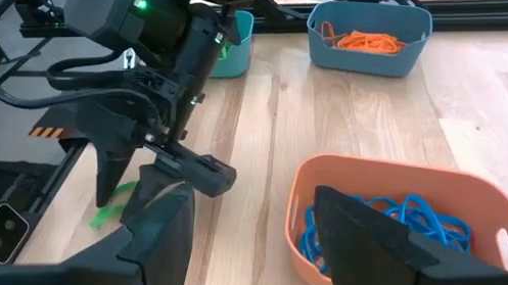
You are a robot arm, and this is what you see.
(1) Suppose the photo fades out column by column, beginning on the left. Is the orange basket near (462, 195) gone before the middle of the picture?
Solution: no
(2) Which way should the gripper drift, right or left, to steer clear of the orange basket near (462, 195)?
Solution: left
